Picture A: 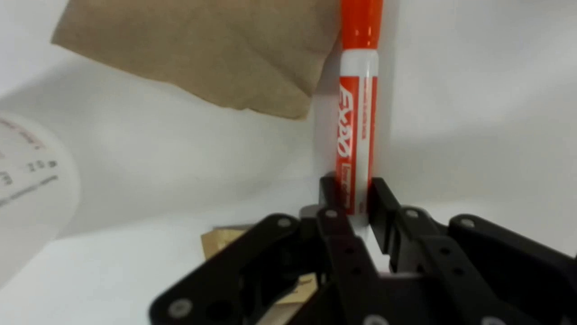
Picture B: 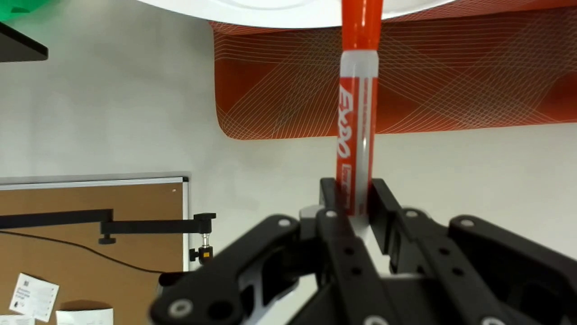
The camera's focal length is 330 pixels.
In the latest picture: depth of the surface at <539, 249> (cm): 10
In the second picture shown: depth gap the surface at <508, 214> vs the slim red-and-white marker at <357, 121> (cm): 107
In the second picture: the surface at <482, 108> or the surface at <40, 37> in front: surface at <482, 108>
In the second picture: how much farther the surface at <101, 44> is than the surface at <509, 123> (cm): 24
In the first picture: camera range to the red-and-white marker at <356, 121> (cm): 15
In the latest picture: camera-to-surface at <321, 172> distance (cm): 123
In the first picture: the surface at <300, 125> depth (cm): 16
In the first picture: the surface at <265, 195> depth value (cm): 17
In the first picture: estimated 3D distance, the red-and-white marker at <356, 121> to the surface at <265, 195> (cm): 6
